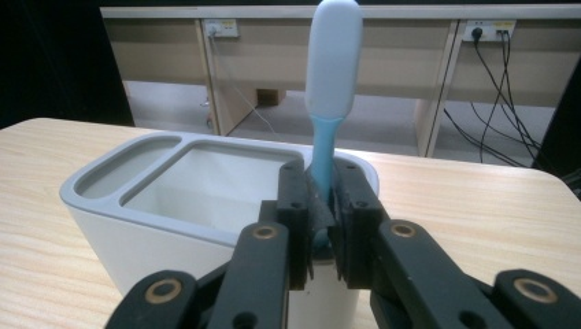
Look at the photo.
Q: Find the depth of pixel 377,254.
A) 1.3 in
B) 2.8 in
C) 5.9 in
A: B
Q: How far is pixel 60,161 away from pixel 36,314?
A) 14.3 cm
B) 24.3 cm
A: B
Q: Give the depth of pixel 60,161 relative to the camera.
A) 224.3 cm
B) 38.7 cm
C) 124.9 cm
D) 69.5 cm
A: B
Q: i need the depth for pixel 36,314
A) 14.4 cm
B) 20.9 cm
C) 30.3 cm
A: B
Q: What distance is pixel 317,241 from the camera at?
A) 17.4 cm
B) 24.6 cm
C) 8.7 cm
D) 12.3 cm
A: C
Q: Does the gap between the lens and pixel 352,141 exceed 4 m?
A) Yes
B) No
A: B
